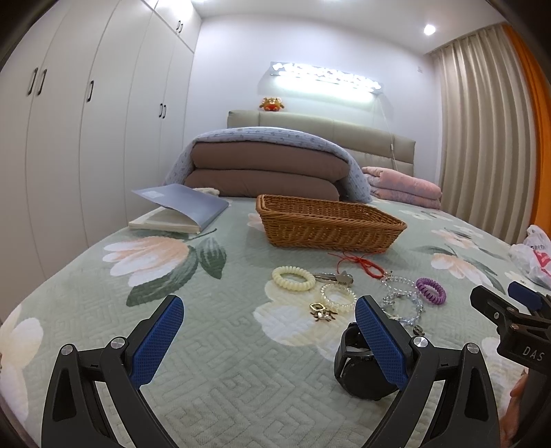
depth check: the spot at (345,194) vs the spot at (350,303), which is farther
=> the spot at (345,194)
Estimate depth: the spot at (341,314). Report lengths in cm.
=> roughly 20.6 centimeters
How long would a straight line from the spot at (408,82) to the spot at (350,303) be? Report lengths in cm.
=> roughly 268.3 centimeters
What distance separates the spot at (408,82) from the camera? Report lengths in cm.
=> roughly 154.3 centimeters
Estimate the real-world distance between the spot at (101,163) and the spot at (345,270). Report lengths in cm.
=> roughly 130.5 centimeters
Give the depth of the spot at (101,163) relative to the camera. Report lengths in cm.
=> roughly 87.2 centimeters
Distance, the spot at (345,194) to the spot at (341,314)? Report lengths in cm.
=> roughly 81.8 centimeters
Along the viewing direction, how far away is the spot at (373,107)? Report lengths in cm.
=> roughly 173.2 centimeters
